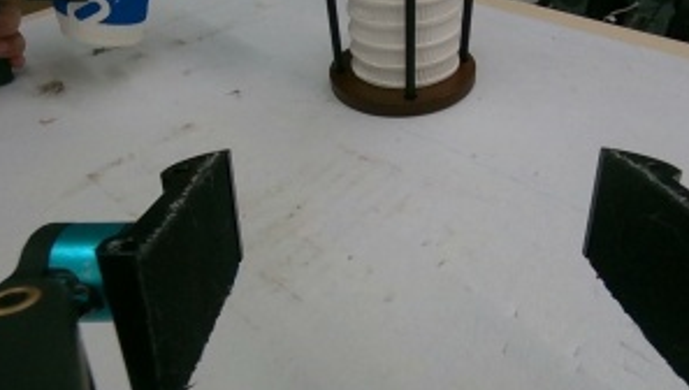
Does pixel <465, 370> or pixel <228, 217> sit farther from the camera?
Answer:
pixel <465, 370>
Does pixel <128, 161> or pixel <571, 42> sit farther from the camera?
Answer:
pixel <571, 42>
Does pixel <128, 124> or pixel <249, 52> sit farther from the camera?
Answer:
pixel <249, 52>
What distance is pixel <325, 140> from the camera at?
Answer:
326 millimetres
What's the spatial distance between pixel <249, 52> and pixel <128, 161>?
Answer:
158 millimetres
